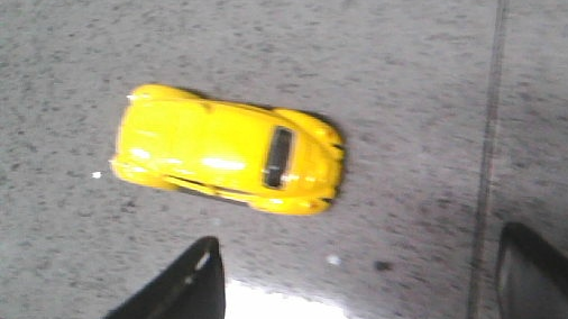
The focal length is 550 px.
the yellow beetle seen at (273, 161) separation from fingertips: 124 millimeters
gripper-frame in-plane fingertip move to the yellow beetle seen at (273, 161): 39 millimeters to the left and 27 millimeters down
